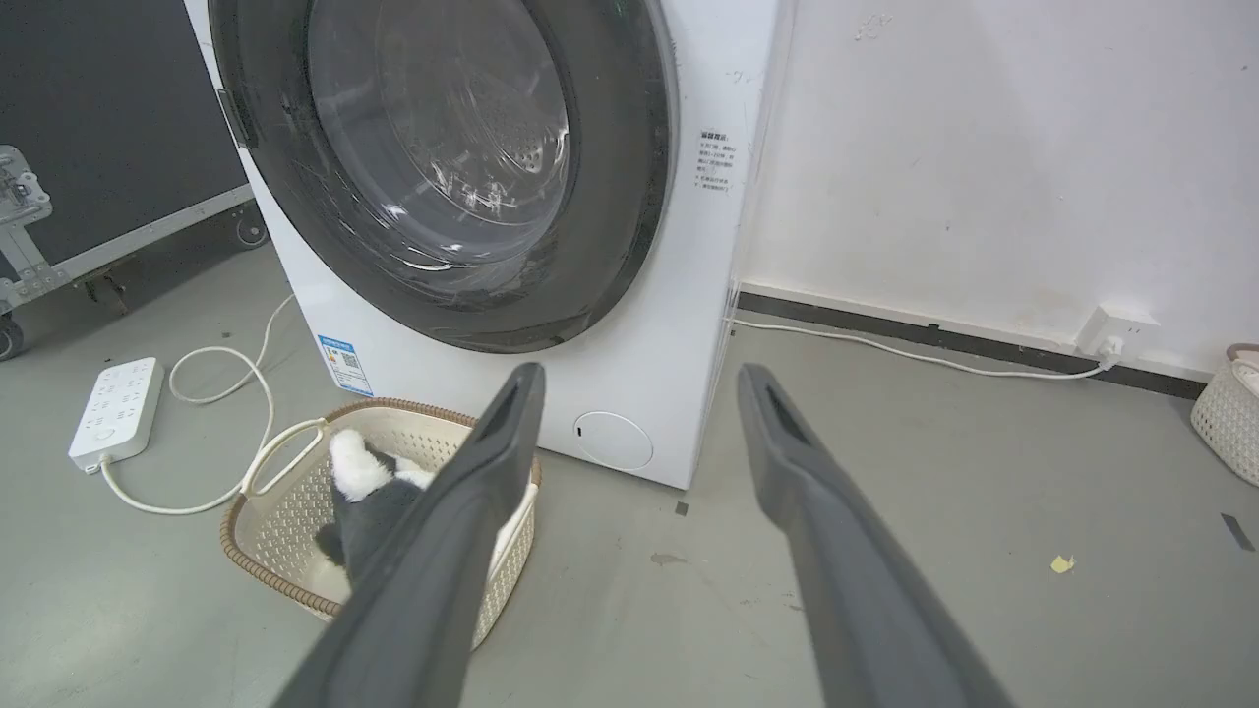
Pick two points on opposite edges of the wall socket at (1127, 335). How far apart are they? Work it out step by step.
Actual size ≈ 12.2 cm
Opposite edges: (1084, 326), (1155, 341)
Size in the image = √((1155 - 1084)² + (341 - 326)²) = 73 px
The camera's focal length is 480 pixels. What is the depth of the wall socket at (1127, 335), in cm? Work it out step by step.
Depth = focal length × actual size / size in the image = 480 × 12.2 / 73 = 80.2 cm
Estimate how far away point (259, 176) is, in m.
0.585
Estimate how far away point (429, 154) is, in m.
0.535
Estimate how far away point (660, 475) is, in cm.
66.6
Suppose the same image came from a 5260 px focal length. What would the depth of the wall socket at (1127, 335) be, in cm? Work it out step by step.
Depth = focal length × actual size / size in the image = 5260 × 12.2 / 73 = 879.1 cm
